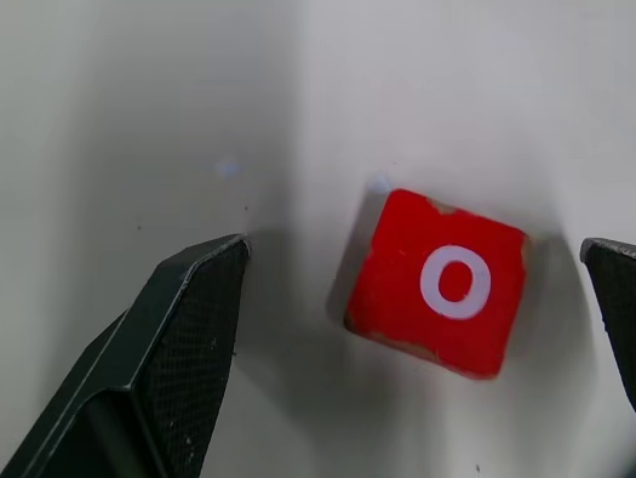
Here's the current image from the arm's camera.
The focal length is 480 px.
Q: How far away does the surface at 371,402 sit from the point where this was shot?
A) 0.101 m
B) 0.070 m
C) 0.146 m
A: A) 0.101 m
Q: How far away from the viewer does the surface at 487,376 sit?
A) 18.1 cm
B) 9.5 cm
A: B) 9.5 cm
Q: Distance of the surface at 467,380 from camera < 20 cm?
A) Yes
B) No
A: A) Yes
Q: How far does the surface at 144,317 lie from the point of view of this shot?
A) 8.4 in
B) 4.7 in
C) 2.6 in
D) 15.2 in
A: C) 2.6 in
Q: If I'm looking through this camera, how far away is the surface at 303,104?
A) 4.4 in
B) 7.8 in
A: A) 4.4 in
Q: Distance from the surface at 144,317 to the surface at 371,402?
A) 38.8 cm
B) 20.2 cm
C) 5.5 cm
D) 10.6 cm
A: C) 5.5 cm
